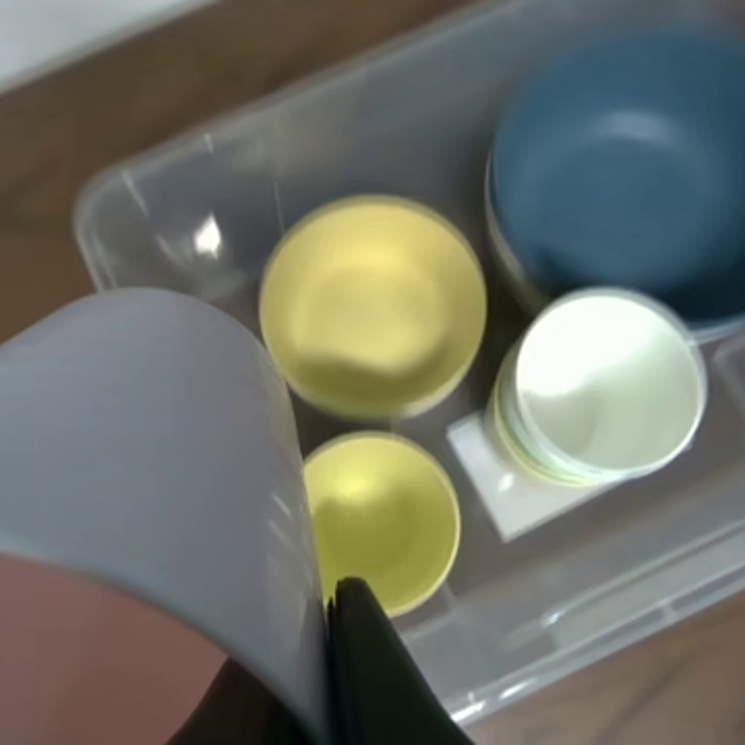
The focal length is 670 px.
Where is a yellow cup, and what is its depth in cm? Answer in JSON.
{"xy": [385, 514], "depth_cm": 29.8}
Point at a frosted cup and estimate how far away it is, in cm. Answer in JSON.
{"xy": [597, 406], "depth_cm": 34.7}
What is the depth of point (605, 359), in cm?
30.8
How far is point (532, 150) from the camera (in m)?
0.37
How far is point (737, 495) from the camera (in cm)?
37.7
